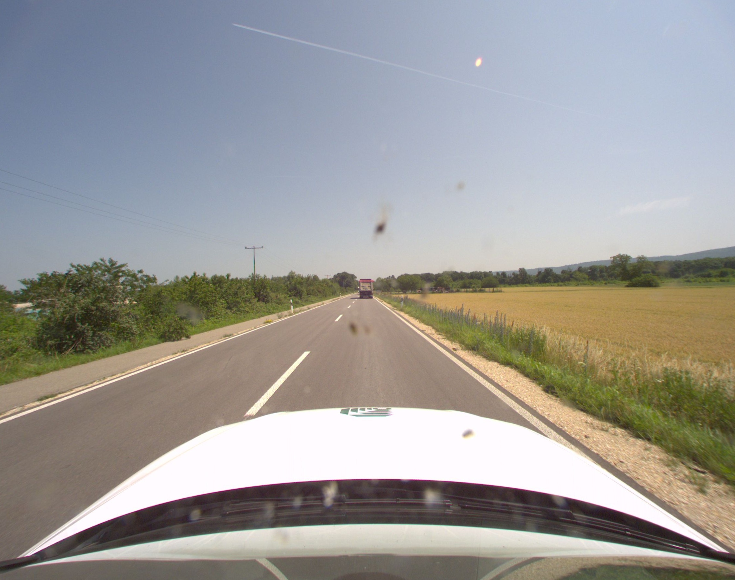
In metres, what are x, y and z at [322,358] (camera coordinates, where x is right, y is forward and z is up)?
(-1.06, 7.22, -1.54)

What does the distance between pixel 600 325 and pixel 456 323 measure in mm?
9859

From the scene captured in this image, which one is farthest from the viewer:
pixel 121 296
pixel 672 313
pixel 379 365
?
pixel 672 313

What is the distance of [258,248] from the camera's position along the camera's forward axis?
6579 cm

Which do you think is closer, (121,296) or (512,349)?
(512,349)

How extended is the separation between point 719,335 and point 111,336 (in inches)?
889

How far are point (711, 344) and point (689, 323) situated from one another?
7248 mm

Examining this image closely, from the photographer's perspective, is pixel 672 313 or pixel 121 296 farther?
pixel 672 313

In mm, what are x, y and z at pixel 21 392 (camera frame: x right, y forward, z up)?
(-7089, 6300, -2076)

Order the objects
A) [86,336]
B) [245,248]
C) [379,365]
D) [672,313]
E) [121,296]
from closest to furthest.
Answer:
[379,365] → [86,336] → [121,296] → [672,313] → [245,248]

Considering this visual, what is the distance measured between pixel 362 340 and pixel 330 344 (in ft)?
3.86

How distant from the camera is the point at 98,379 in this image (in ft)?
22.8

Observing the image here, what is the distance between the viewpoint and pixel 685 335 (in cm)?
1260

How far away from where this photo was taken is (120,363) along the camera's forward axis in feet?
29.0

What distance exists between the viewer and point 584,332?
1385cm

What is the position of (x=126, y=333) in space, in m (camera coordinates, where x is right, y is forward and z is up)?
(-9.43, 12.08, -1.66)

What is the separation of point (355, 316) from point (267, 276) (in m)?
19.3

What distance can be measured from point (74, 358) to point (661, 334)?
20.6m

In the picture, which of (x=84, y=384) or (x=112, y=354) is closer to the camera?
(x=84, y=384)

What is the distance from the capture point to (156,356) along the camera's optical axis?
31.9 feet

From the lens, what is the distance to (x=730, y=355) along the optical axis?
8926 millimetres

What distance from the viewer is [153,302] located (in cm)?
1506

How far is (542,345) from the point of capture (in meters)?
8.18
